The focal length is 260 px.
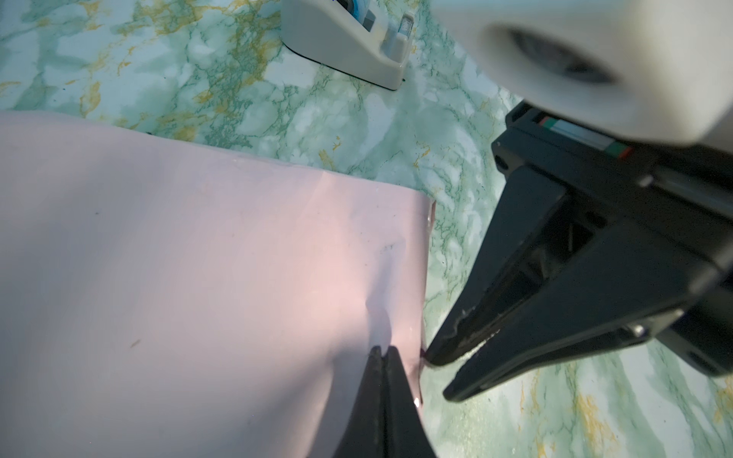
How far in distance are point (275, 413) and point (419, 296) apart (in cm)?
6.3

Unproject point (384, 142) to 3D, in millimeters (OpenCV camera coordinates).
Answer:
(5, -61, 229)

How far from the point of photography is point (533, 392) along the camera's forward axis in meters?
0.184

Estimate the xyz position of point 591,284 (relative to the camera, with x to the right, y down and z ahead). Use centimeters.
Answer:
(5.9, 1.8, 7.2)

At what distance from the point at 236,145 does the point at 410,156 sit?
0.142 metres

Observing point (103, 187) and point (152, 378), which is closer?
point (152, 378)

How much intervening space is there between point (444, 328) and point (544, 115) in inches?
3.41

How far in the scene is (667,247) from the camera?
0.063 m

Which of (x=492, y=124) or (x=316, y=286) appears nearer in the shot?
(x=316, y=286)

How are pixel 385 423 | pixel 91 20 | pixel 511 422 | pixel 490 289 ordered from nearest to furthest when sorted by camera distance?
1. pixel 385 423
2. pixel 490 289
3. pixel 511 422
4. pixel 91 20

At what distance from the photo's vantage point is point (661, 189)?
72 mm

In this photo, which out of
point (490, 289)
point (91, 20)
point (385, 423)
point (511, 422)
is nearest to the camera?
point (385, 423)

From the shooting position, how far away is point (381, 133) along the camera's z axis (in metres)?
0.231

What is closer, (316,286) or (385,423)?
(385,423)

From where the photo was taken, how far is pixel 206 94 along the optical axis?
20.6cm

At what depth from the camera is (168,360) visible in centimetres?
8.2

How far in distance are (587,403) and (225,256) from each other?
25.9 cm

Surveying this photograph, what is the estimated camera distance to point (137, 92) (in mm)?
194

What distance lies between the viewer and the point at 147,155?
0.110 m

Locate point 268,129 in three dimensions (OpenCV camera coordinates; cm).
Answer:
(-8.9, -6.5, 20.8)

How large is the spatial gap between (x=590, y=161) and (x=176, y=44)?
29.7 cm

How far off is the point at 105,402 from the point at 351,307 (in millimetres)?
77

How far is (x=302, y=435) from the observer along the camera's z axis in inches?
3.20
